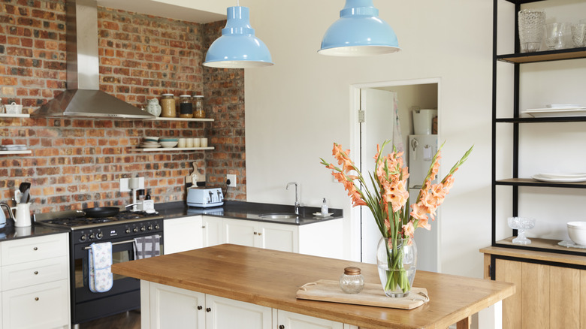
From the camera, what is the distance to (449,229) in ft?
14.6

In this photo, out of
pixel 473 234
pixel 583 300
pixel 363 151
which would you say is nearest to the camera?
pixel 583 300

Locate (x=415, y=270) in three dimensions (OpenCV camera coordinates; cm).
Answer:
(50, 43, 232)

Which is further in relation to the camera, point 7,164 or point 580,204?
point 7,164

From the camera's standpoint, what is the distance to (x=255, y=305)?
2.60m

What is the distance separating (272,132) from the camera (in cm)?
564

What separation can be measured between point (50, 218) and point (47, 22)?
1.66 metres

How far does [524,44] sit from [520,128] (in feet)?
2.04

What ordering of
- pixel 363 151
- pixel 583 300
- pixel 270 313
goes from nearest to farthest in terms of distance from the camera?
pixel 270 313 → pixel 583 300 → pixel 363 151

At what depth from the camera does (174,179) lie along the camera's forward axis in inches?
234

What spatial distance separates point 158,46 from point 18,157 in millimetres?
1810

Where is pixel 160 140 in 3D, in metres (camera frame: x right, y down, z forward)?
(-1.33, -0.24, 5.71)

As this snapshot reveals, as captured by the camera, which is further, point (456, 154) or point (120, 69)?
point (120, 69)

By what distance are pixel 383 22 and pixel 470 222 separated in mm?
2344

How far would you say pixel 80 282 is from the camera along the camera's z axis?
4.44 meters

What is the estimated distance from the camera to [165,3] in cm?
520

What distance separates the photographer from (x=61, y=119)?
4965 mm

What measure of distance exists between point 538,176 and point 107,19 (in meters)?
3.96

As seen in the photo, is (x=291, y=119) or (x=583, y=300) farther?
(x=291, y=119)

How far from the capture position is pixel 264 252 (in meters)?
3.44

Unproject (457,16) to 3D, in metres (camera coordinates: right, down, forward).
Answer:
(1.25, -1.13, 4.35)

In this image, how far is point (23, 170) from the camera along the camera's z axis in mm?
4707

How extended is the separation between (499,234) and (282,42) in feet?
8.82
